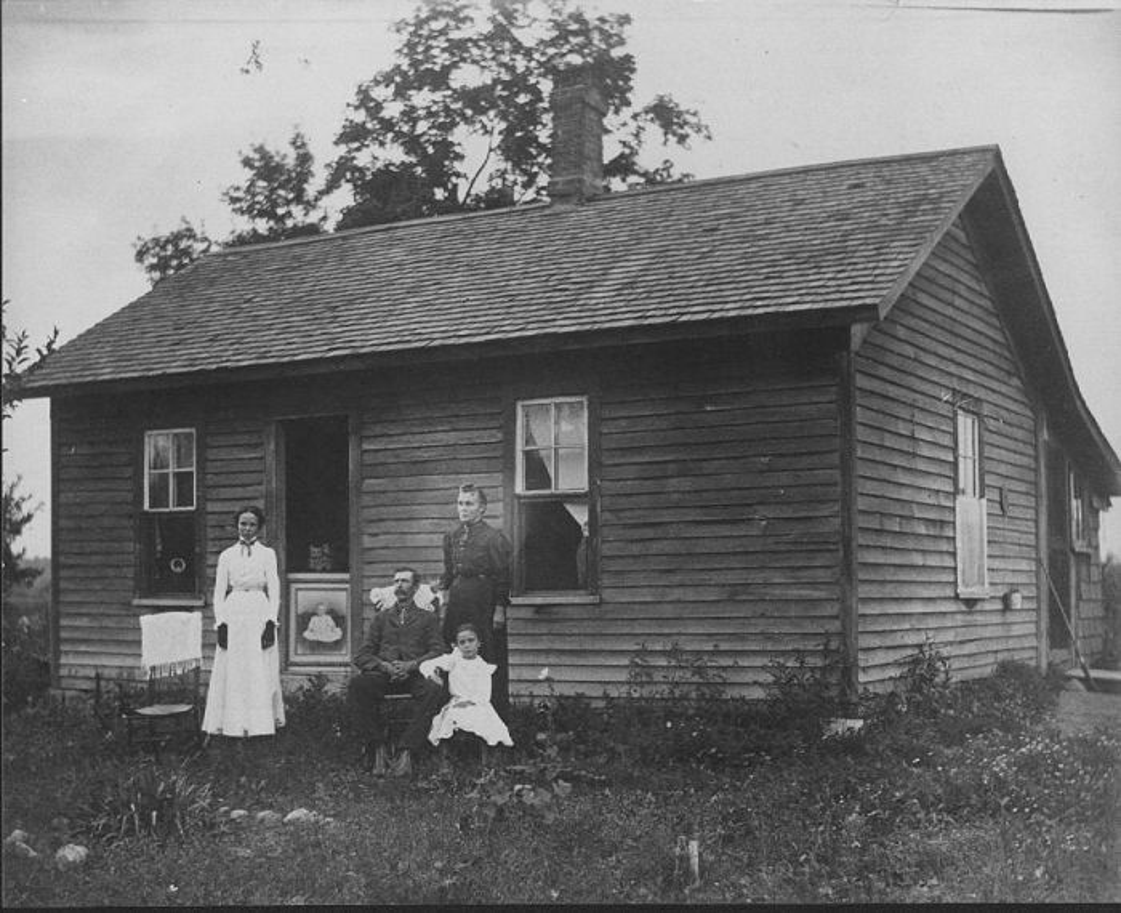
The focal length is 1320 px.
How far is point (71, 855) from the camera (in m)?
7.934
